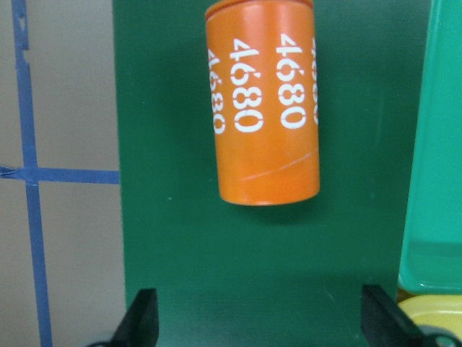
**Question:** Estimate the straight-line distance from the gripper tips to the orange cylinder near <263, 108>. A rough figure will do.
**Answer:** 0.09 m

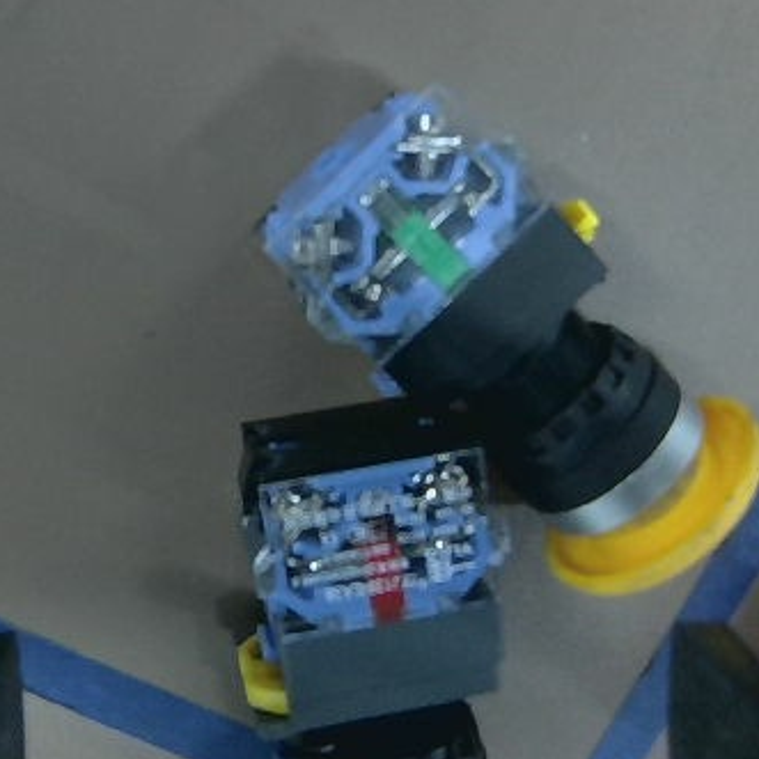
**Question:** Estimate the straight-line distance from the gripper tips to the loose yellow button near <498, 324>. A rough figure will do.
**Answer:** 0.06 m

